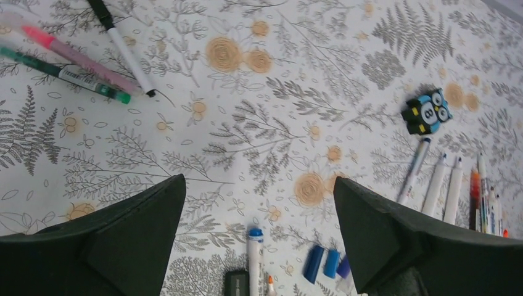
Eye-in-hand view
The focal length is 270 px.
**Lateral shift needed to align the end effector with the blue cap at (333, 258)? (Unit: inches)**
Roughly 3.4 inches right for the blue cap at (333, 258).

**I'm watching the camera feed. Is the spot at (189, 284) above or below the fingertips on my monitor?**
In the camera image, the spot at (189, 284) is below the fingertips.

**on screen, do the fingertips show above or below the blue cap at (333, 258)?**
The fingertips appear above the blue cap at (333, 258) in the image.

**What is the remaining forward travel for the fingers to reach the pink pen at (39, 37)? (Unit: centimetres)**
13.7 centimetres from the fingertips.

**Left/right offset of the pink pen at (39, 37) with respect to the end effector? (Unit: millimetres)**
About 189 millimetres left.

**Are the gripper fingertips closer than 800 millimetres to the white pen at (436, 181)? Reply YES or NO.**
YES

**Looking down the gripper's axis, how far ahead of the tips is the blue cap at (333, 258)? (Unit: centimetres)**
About 2.1 centimetres.

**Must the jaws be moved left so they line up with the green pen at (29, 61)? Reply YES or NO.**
YES

